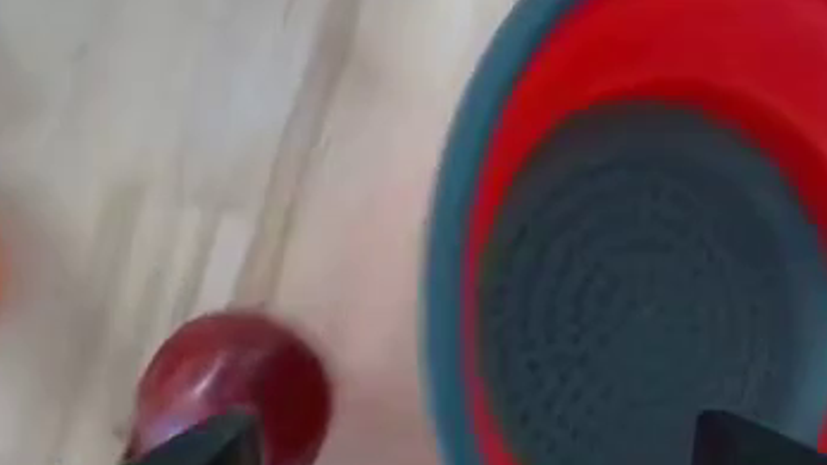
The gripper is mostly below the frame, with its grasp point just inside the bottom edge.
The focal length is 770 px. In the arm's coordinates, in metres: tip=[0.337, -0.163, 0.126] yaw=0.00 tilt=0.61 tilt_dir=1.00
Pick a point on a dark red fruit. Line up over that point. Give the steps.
Dark red fruit: pixel (239, 387)
Spot straight below the gripper: (279, 439)
Offset right in the image ≈ -0.019 m
Offset up in the image ≈ 0.013 m
Image right, in the arm's axes = (cos(yaw), sin(yaw)) = (cos(0.00), sin(0.00)) = (1.000, 0.000)
Image up, in the arm's axes = (-sin(yaw), cos(yaw)) = (0.000, 1.000)
Move = offset right × image right + offset up × image up = -0.019 × (1.000, 0.000) + 0.013 × (0.000, 1.000) = (-0.019, 0.013) m
Goal = tip + move = (0.337, -0.163) + (-0.019, 0.013) = (0.318, -0.150) m
Distance to move = √((-0.019)² + 0.013²) = 0.023 m
Already lined up (within 0.02 m)? 0.023 ≥ 0.02, so no
